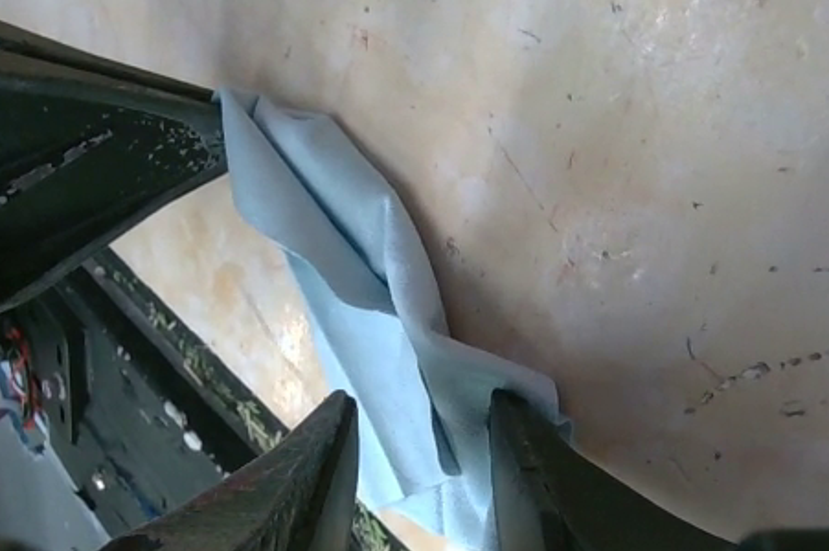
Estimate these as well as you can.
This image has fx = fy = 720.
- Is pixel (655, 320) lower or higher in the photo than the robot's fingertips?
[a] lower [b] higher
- b
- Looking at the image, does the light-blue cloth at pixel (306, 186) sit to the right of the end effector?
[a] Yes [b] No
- b
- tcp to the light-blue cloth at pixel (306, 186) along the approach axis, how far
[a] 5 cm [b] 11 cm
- a
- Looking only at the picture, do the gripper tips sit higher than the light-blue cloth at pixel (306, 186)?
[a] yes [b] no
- b
